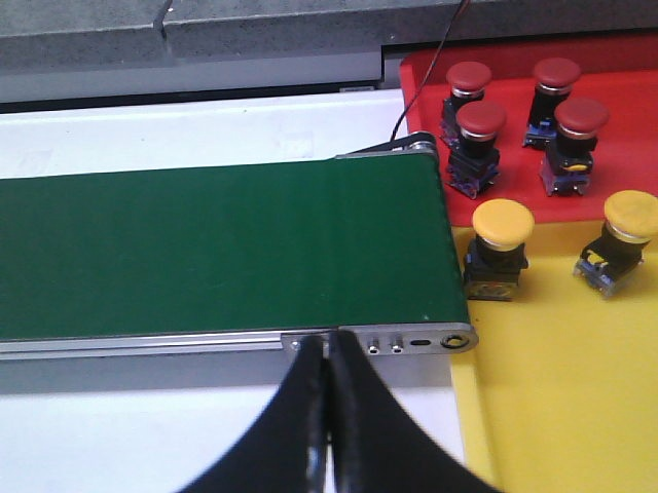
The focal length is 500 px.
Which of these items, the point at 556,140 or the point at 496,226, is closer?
the point at 496,226

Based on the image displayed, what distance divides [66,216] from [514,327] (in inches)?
13.09

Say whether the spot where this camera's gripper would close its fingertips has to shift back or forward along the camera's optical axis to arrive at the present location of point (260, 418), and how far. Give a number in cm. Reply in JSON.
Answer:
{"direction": "back", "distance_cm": 3.8}

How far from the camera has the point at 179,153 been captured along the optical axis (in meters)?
0.52

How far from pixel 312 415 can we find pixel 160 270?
0.904 feet

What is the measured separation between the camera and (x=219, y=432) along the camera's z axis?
1.088 feet

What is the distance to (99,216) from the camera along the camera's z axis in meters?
0.37

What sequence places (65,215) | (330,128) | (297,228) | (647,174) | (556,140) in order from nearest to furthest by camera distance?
(297,228) → (65,215) → (556,140) → (647,174) → (330,128)

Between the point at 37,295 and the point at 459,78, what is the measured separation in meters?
0.36

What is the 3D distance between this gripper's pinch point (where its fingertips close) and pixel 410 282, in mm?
198

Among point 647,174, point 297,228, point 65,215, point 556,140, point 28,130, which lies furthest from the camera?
point 28,130

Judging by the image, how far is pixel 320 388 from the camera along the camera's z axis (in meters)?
0.09

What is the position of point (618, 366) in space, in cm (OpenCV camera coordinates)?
(18.9, 8.5, 33.1)

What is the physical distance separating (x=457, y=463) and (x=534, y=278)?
0.34 meters

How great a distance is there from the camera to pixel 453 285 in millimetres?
306

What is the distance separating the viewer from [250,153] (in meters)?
0.51

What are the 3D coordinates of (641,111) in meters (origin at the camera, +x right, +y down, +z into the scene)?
(0.306, -0.120, 0.495)

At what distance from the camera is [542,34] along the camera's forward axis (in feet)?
1.66

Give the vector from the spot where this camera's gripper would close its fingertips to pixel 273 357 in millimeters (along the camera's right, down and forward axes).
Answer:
(-40, 56, 246)

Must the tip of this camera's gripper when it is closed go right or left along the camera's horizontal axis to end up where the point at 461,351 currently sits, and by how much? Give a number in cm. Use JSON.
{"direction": "right", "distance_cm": 7.7}

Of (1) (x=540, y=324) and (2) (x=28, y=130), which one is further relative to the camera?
(2) (x=28, y=130)

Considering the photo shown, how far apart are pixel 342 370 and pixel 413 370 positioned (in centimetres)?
27.0

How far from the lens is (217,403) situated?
0.34m

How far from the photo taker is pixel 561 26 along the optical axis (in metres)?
0.50

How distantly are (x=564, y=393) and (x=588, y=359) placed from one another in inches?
1.22

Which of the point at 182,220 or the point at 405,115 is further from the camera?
the point at 405,115

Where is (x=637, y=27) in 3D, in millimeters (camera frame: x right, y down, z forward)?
(303, -202, 495)
